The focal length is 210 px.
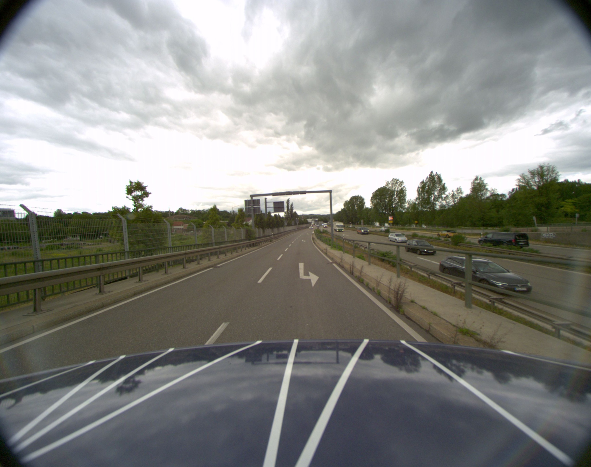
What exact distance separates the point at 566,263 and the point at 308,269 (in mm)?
20182

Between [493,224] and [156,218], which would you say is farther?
[493,224]

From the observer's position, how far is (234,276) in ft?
28.0

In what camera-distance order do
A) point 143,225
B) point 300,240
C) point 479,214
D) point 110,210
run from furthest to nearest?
point 479,214 → point 300,240 → point 143,225 → point 110,210

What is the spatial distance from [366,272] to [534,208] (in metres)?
56.7

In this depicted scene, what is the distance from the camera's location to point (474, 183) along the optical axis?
59.0 meters

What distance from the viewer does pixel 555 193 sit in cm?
4498

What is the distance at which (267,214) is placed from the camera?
4572 cm

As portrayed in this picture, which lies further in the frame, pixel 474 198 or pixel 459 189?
pixel 459 189

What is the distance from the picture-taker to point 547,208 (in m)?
40.8

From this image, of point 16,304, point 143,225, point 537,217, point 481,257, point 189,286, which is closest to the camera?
point 16,304

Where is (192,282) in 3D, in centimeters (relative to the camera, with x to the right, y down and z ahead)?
(-393, 175, 779)

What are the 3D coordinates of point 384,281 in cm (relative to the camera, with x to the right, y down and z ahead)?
(264, 136, 626)

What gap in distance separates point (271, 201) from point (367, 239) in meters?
21.5

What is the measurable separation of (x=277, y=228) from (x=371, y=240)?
20.6m

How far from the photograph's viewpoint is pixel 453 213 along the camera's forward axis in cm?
7146

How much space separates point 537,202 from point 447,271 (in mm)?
48803

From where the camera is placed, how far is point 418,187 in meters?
79.2

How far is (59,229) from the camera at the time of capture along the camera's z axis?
5367mm

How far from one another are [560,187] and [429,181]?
33.3m

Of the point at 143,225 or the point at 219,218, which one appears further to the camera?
the point at 219,218

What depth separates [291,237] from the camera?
47.1 meters

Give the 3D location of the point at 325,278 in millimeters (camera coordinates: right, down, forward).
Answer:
(1055, 1567, 7687)
